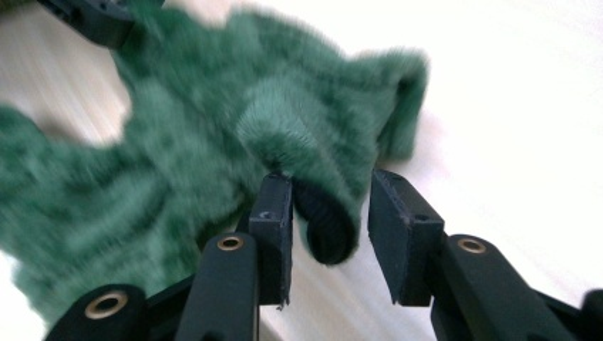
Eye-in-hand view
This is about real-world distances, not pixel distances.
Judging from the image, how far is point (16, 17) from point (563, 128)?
40 cm.
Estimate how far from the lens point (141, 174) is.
14 cm.
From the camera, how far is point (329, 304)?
14 cm.
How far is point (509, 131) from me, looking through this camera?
18 cm.
